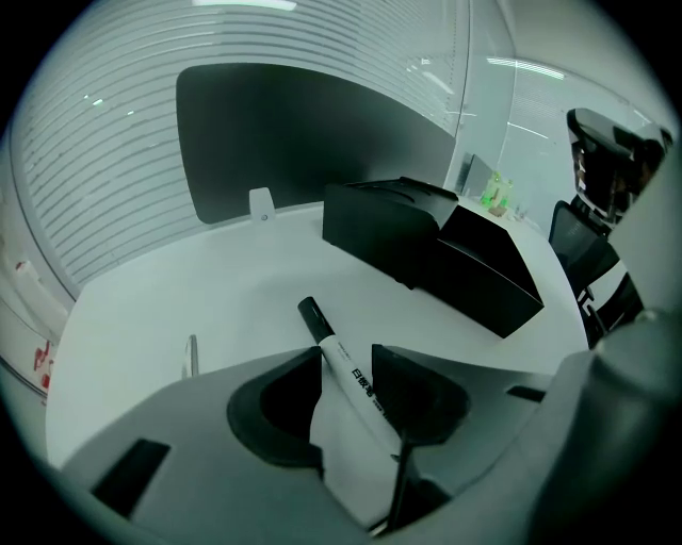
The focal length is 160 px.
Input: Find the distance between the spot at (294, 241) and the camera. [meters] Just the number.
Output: 0.207
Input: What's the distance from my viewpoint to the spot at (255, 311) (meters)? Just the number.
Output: 0.121
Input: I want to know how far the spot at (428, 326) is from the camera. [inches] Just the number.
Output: 5.0
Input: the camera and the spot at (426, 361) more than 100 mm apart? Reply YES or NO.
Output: NO.
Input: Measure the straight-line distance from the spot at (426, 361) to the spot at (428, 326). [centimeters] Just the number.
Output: 7.0
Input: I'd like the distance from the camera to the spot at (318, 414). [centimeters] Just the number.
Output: 7.4
